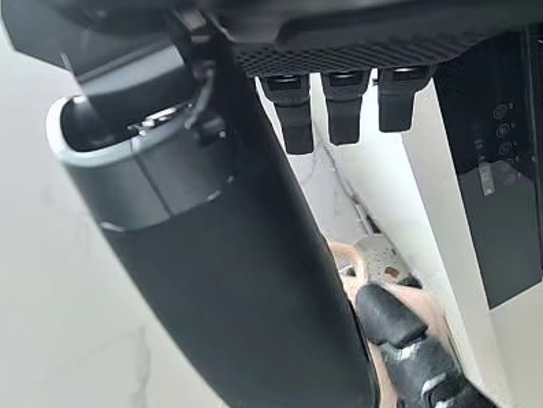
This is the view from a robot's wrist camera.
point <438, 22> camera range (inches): 2
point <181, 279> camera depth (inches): 3
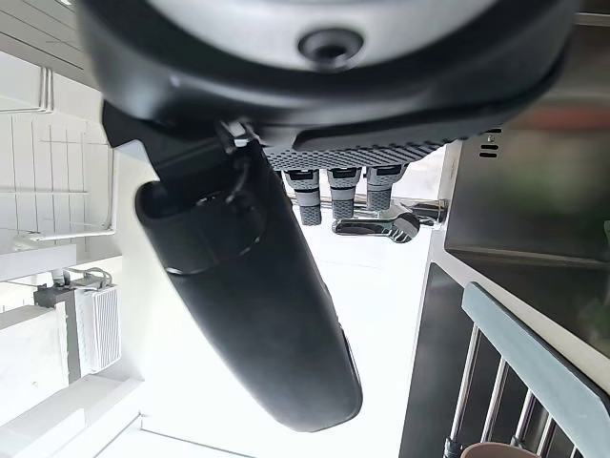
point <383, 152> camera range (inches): 3
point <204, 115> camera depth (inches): 2
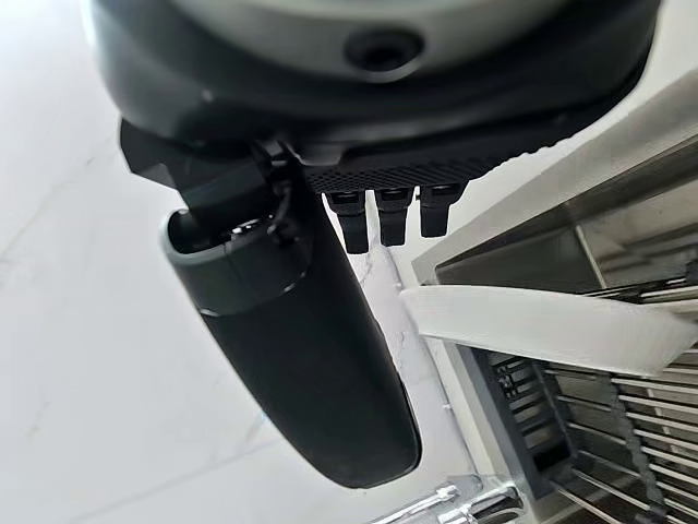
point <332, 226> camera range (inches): 3
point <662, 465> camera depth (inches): 10
